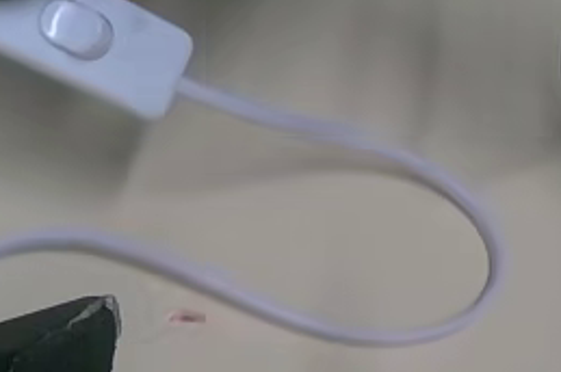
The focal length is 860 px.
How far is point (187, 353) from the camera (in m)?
0.220
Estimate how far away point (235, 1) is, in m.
0.323
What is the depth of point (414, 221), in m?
0.276
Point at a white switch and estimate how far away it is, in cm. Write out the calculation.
Location: (74, 44)
Endpoints: (41, 11), (109, 45)
Size in pixels = √((109 - 41)² + (45 - 11)²) = 76 px
Real size ≈ 1.8 cm
Depth = focal length × real size / size in pixels = 860 × 1.8 / 76 = 20.4 cm
